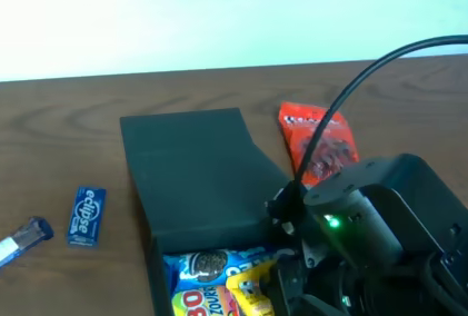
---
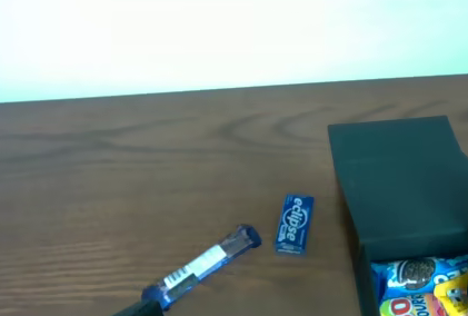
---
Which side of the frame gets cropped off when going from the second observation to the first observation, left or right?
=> Left
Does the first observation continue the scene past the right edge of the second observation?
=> Yes
